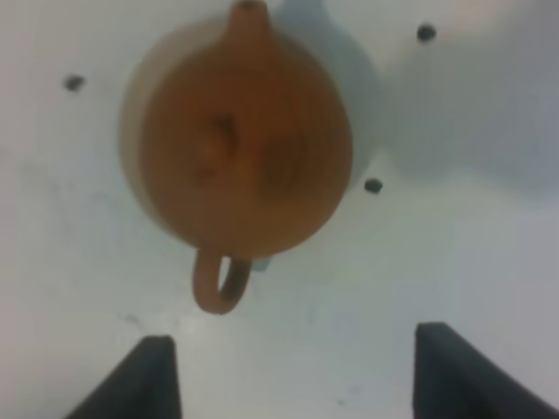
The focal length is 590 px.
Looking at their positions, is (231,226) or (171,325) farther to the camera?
(171,325)

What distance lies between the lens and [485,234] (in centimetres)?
27.8

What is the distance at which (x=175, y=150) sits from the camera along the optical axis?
219mm

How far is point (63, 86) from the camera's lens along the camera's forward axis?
0.953 feet

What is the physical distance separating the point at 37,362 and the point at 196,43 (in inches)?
7.19

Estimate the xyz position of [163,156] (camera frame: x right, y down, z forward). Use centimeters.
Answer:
(-4.4, -2.0, 22.3)

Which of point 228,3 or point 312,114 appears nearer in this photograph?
point 312,114

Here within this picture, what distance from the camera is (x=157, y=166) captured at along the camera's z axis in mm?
226

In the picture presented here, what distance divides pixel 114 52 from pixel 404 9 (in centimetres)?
13.6

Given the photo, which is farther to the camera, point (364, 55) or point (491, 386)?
point (364, 55)

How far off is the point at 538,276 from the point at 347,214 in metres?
0.091

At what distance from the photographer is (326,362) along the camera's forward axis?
294 mm

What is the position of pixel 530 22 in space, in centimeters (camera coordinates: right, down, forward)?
(10.9, -8.2, 26.4)

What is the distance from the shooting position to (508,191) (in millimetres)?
274

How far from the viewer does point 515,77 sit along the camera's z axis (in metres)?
0.268

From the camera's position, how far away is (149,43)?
0.283 meters

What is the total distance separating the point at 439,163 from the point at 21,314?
22.2 centimetres
